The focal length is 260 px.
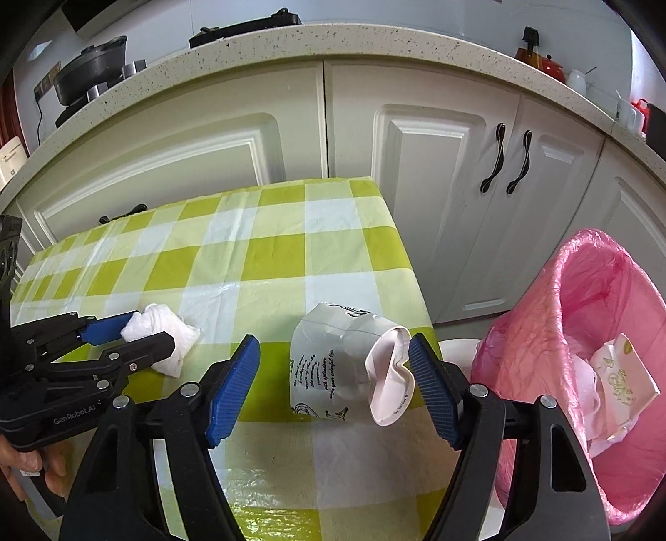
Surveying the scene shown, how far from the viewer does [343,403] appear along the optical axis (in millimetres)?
106

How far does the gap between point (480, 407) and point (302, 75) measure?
1.077 feet

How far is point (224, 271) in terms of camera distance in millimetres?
217

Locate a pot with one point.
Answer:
[90,75]

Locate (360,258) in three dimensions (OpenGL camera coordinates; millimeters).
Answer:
(22, 14, -223)

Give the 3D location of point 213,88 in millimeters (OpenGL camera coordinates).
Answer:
(-143, 221, -219)

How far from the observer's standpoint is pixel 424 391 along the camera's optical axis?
3.78 inches

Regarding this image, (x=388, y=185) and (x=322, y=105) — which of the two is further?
(x=388, y=185)

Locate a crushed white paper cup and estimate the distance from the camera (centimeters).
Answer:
(346, 366), 11.0 centimeters

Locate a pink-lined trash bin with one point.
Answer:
[591, 354]

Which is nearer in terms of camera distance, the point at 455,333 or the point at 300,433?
the point at 300,433

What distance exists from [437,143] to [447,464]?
1.207 ft

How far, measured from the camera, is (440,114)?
277 millimetres

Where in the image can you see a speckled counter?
(333, 42)

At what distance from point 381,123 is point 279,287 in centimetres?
24.7

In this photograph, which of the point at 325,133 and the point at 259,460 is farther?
the point at 325,133

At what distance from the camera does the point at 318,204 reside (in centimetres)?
27.9

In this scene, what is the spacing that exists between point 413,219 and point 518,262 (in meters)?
0.371

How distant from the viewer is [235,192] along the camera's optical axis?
0.310 metres

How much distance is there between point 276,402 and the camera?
0.144 m

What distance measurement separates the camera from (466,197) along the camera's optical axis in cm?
38.4
